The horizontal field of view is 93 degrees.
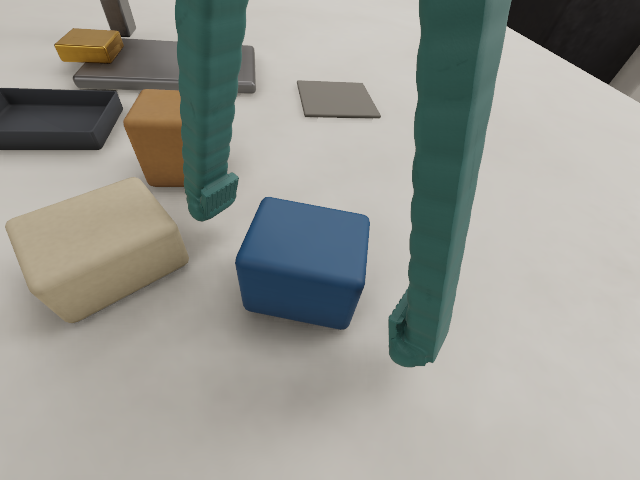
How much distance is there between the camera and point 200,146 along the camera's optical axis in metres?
0.221

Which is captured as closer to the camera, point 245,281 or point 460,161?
point 460,161

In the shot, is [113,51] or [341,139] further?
[113,51]

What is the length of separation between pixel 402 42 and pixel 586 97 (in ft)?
1.567

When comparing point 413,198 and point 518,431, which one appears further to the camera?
point 518,431

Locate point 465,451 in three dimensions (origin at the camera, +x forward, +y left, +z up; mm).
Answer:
(226, -108, -157)

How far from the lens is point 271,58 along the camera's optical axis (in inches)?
27.20

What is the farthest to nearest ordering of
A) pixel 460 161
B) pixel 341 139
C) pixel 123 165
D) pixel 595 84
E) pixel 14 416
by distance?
pixel 595 84, pixel 341 139, pixel 123 165, pixel 14 416, pixel 460 161

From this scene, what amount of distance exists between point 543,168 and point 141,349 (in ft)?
1.981

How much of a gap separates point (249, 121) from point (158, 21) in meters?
0.545

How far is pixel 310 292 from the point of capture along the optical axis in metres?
0.234

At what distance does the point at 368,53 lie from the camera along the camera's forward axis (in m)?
0.776

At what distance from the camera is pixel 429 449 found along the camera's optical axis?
0.225 metres

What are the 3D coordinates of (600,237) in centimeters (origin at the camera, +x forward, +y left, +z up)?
(39.9, -36.7, 0.3)

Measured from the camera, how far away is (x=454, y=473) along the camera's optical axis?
217 mm

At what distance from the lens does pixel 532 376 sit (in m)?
0.268

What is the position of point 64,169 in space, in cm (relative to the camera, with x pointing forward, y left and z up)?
(38.4, 32.2, 8.9)

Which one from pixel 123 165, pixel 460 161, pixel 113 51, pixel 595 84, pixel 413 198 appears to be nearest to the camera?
pixel 460 161

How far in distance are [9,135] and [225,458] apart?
0.463m

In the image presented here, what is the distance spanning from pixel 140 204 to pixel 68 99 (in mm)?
346

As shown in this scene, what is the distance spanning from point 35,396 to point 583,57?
2.414 metres

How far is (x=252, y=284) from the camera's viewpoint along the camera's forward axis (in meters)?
0.240

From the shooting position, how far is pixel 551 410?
0.251 metres
